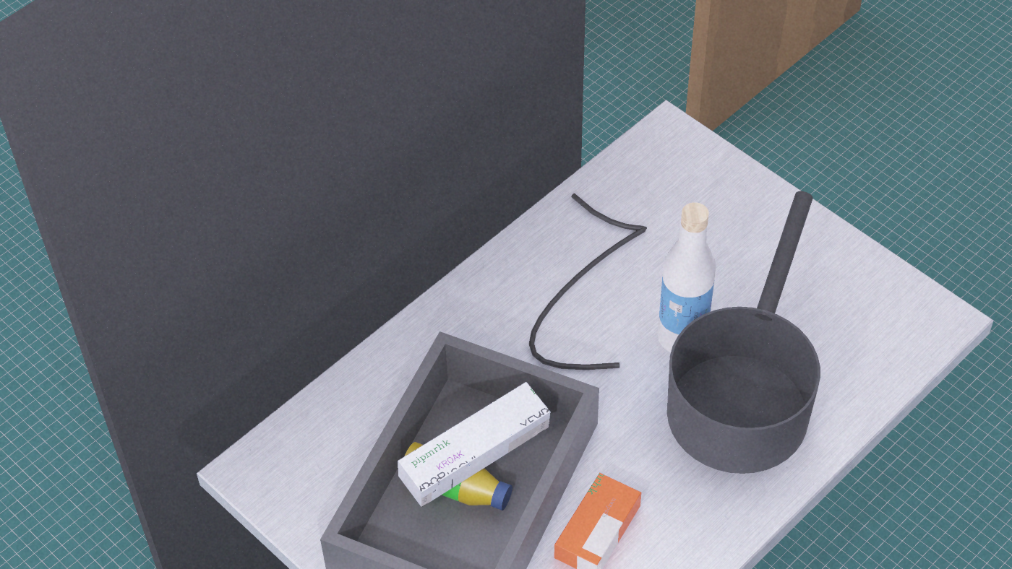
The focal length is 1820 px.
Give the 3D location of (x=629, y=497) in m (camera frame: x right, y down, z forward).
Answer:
(0.138, 0.237, 2.024)

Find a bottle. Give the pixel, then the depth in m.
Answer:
(686,276), 2.065 m

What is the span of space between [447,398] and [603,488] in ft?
0.751

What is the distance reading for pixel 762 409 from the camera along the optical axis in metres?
2.126

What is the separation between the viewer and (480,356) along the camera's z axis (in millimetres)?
2092

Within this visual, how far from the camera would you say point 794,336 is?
2.094 metres

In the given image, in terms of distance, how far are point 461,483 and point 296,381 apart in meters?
0.507

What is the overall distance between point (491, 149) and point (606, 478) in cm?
62.3

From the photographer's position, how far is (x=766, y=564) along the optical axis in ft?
9.367

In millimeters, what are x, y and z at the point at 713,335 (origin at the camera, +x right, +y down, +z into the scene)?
(244, 60, 2135)

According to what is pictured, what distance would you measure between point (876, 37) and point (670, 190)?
137.2 cm

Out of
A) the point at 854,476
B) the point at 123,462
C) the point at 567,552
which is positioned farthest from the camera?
the point at 854,476

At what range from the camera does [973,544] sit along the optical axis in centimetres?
287.1

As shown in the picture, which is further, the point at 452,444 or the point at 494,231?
the point at 494,231

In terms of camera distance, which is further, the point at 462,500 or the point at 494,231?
the point at 494,231

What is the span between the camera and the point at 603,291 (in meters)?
2.240

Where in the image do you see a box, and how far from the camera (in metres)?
[598, 524], 2.004 metres

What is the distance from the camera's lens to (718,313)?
6.903ft

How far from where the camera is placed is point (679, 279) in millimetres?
2070
